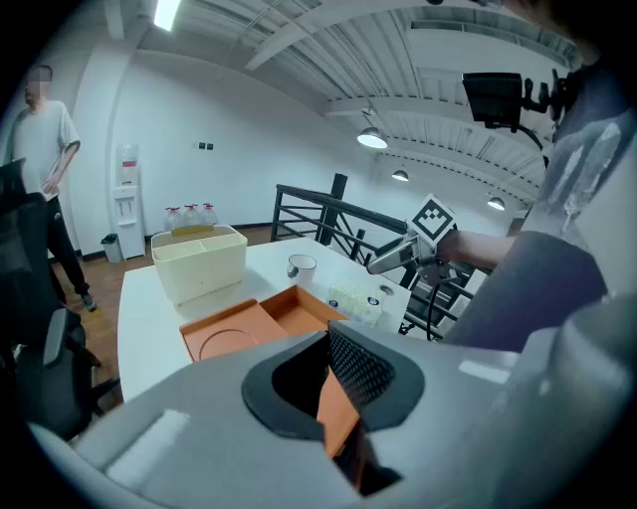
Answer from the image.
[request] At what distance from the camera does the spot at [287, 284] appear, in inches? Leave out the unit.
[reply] 17.5
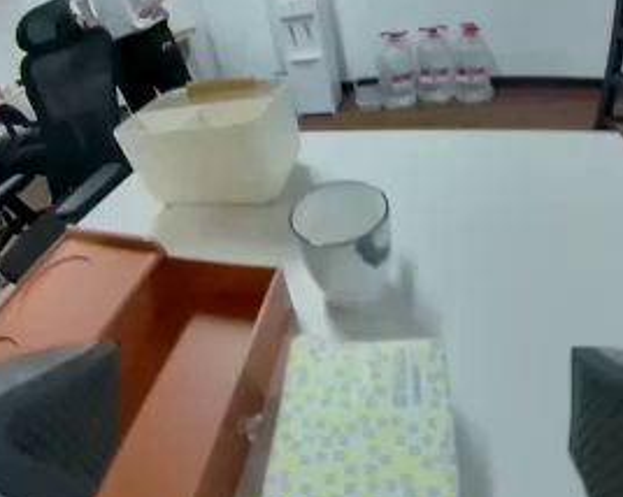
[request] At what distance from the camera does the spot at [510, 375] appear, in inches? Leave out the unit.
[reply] 8.7
